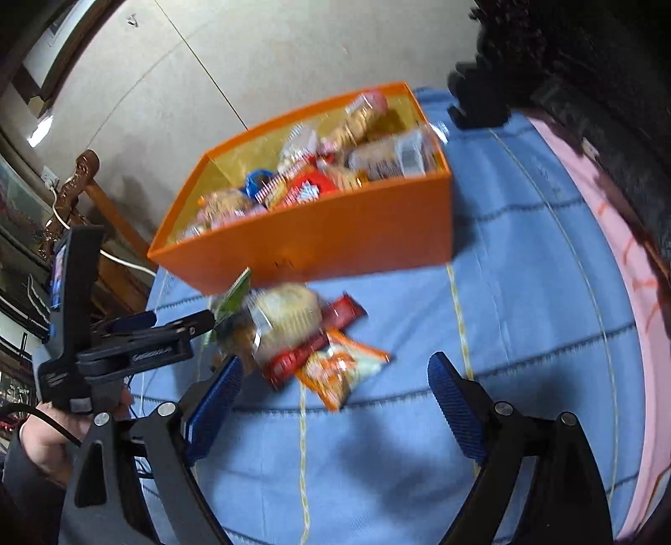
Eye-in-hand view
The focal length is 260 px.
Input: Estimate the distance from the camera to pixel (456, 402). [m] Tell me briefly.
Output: Depth: 0.085 metres.
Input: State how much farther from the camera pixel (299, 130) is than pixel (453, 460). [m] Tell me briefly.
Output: Just about 0.131 metres.
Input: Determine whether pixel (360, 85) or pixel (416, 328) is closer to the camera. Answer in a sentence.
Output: Pixel (416, 328) is closer.
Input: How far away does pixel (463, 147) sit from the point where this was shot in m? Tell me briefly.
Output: Close to 0.312 metres.
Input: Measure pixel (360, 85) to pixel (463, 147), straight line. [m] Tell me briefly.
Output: 0.210 metres
